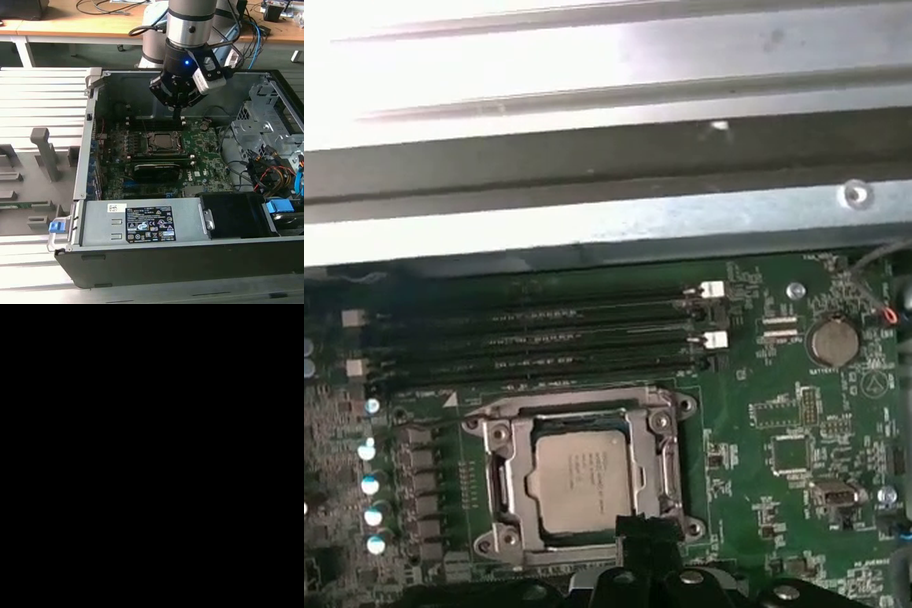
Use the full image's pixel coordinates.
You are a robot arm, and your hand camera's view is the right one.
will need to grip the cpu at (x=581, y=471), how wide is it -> ~4.5 cm
